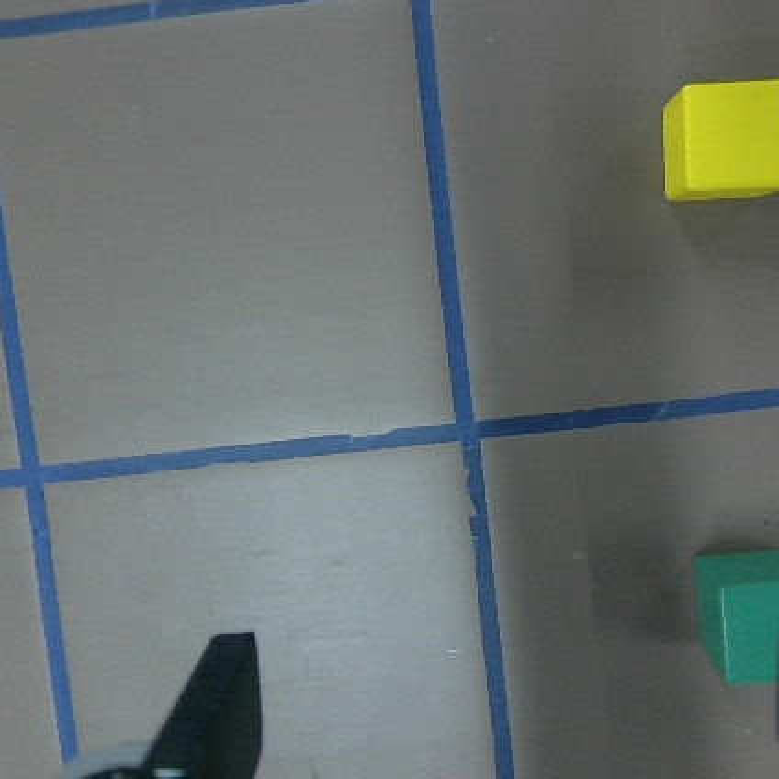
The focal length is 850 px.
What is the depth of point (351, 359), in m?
0.456
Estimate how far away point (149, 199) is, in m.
0.453
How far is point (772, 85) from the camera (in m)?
0.391
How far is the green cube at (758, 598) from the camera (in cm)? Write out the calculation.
Real size: about 6.5 cm
Edge pixels: (755, 551), (765, 683)
Size in pixels = sqrt((765 - 755)^2 + (683 - 551)^2) = 132 px
Distance = focal length * real size / size in pixels = 850 * 6.5 / 132 = 41.9 cm
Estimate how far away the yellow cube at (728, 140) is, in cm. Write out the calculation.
Real size: about 5.2 cm
Edge pixels: (725, 83), (731, 197)
Size in pixels = sqrt((731 - 725)^2 + (197 - 83)^2) = 114 px
Distance = focal length * real size / size in pixels = 850 * 5.2 / 114 = 38.8 cm
